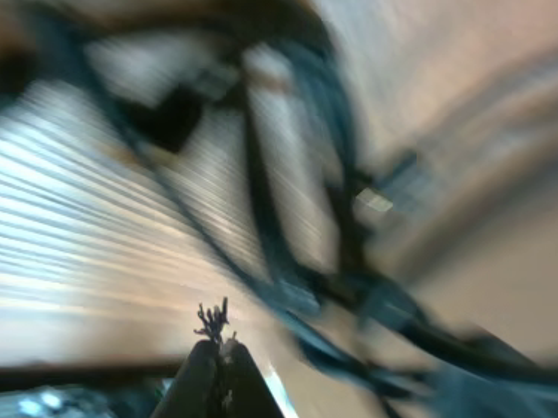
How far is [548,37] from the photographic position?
30.1 cm

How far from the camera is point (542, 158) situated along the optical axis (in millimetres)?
547

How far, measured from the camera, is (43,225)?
220mm

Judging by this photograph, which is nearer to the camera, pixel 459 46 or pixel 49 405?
pixel 459 46

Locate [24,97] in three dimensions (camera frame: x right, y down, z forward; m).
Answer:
(-0.086, -0.038, 0.153)

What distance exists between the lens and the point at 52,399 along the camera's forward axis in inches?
15.57

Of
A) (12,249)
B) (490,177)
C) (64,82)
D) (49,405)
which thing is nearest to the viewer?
(64,82)

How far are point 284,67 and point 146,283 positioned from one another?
20.1 centimetres

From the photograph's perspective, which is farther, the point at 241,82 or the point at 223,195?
the point at 223,195

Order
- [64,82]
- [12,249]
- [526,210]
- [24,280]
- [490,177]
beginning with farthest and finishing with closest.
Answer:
[526,210] → [490,177] → [24,280] → [12,249] → [64,82]

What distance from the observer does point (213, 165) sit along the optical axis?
0.243m

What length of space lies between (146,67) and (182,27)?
20 millimetres

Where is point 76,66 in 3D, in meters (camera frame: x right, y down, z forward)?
(-0.067, -0.047, 0.153)

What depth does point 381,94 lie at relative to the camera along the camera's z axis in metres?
0.266

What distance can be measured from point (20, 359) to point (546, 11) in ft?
1.357

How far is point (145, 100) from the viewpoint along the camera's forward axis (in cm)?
18.2

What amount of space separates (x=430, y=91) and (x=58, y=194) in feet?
0.699

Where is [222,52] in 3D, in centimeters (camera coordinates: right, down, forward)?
(-2.2, -5.9, 18.0)

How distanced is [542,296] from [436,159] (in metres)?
0.621

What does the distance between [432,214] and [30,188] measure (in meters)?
0.441

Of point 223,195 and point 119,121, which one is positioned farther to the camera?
point 223,195

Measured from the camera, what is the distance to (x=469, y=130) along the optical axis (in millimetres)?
375

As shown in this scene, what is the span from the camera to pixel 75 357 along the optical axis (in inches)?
15.93
